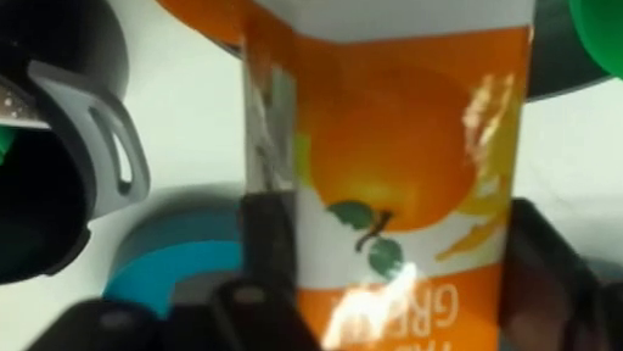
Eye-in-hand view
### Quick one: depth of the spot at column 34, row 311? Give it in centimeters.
45.6 centimeters

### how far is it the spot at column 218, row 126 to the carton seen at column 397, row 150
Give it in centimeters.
23.8 centimeters

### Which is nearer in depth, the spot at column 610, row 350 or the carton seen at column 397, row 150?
The spot at column 610, row 350

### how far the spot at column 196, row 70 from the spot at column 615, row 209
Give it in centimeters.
20.0 centimeters

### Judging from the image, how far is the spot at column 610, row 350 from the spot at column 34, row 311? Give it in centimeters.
38.9 centimeters

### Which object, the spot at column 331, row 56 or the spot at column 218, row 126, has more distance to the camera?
The spot at column 218, row 126

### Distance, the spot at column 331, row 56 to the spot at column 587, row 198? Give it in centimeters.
29.9 centimeters

